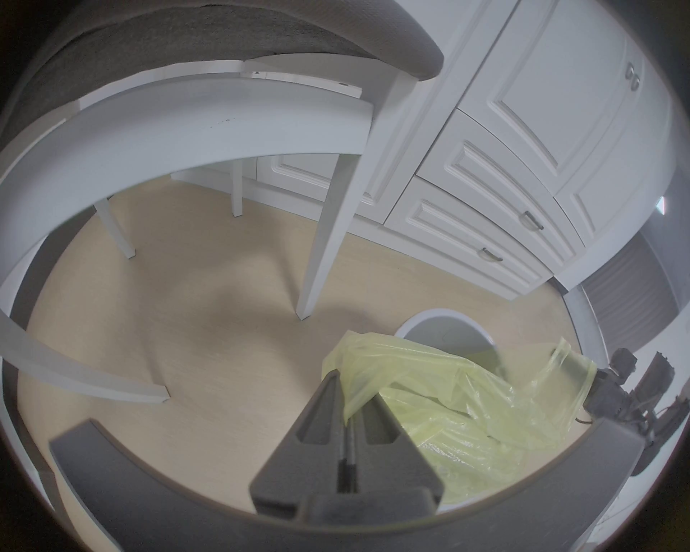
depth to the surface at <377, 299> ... 49.6 cm.
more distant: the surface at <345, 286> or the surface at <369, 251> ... The surface at <369, 251>.
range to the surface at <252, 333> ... 34.6 cm.
